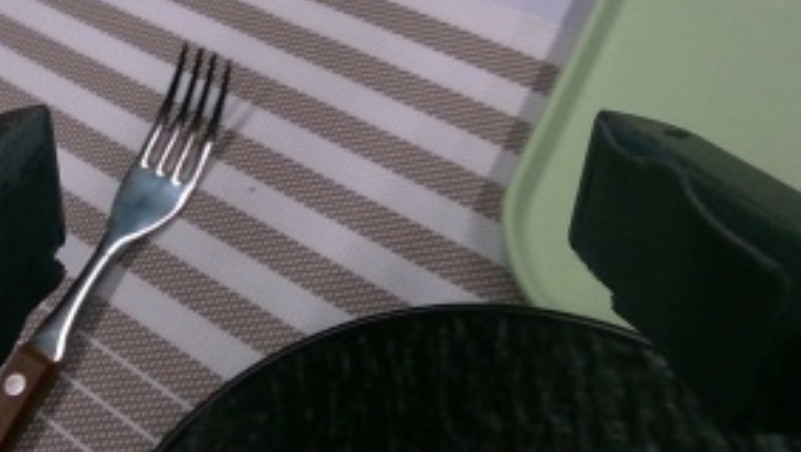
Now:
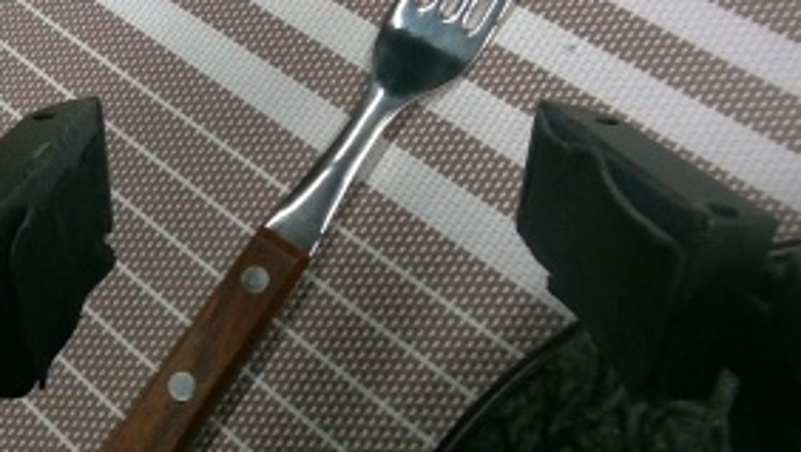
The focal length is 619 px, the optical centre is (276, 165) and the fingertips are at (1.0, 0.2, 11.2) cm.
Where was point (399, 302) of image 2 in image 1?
[129, 391]
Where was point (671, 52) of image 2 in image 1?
[319, 187]
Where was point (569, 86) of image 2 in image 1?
[250, 218]
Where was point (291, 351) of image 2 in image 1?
[51, 437]
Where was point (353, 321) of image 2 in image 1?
[97, 409]
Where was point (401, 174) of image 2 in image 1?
[133, 293]
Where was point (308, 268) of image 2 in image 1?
[63, 371]
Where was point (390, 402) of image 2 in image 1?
out of view
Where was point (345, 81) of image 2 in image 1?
[96, 225]
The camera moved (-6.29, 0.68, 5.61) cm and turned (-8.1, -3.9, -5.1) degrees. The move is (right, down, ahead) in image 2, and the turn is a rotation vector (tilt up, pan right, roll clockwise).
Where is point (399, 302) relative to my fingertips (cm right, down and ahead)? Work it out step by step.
Match in image 1: (129, 391)
Lens distortion: small
Without the rotation = (129, 391) rotated by (8.1, 3.9, 5.1) degrees = (163, 283)
Parallax in x = 163 − 399 = -236 px
Pixels from centre = 163 − 276 = -113 px
Depth = (focal length × move right − pixels from centre × move ahead) / parallax = (619 × (-6.29) − (-113) × 5.61) / (-236) = (-3893.51 − (-633.93)) / (-236) = -3259.58 / (-236) = 13.8 cm
Right of the camera = (x − centre x) × depth / focal length = (399 − 276) × 13.8 / 619 = 2.7 cm
Down from the camera = (y − centre y) × depth / focal length = (302 − 165) × 13.8 / 619 = 3.1 cm
Offset = (right, down, depth) − fingertips = (2.7, 3.1, 13.8) − (1.0, 0.2, 11.2) = (1.7, 2.9, 2.6) cm
Between the fingers? no
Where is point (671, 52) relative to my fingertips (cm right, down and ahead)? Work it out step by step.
Match in image 1: (319, 187)
Lens distortion: small
Without the rotation = (319, 187) rotated by (8.1, 3.9, 5.1) degrees = (364, 105)
Parallax in x = 364 − 671 = -307 px
Pixels from centre = 364 − 276 = 88 px
Depth = (focal length × move right − pixels from centre × move ahead) / parallax = (619 × (-6.29) − 88 × 5.61) / (-307) = (-3893.51 − 493.68) / (-307) = -4387.19 / (-307) = 14.3 cm
Right of the camera = (x − centre x) × depth / focal length = (671 − 276) × 14.3 / 619 = 9.1 cm
Down from the camera = (y − centre y) × depth / focal length = (52 − 165) × 14.3 / 619 = -2.6 cm
Offset = (right, down, depth) − fingertips = (9.1, -2.6, 14.3) − (1.0, 0.2, 11.2) = (8.1, -2.8, 3.1) cm
Between the fingers? no
